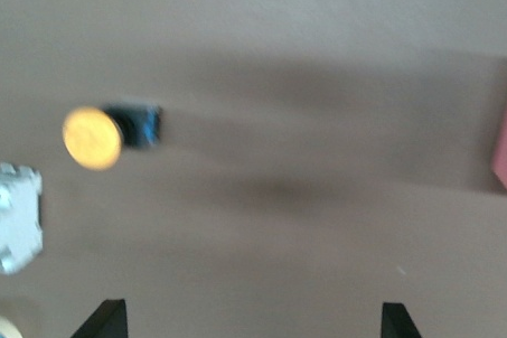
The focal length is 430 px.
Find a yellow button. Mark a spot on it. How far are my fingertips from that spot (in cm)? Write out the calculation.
Where the fingertips would meet: pixel (258, 313), depth ≈ 16.4 cm
Yellow button: pixel (91, 132), depth ≈ 28.3 cm
Ahead = object depth − fingertip depth = 28.3 − 16.4 = 11.9 cm
Right of the fingertips ≈ -11.8 cm
Down from the fingertips ≈ -7.5 cm
Straight-line distance = √(ahead² + right² + down²) = √(11.9² + (-11.8)² + (-7.5)²) = 18.4 cm
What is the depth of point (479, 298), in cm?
39.0
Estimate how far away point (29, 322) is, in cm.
41.8
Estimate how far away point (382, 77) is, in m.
0.34
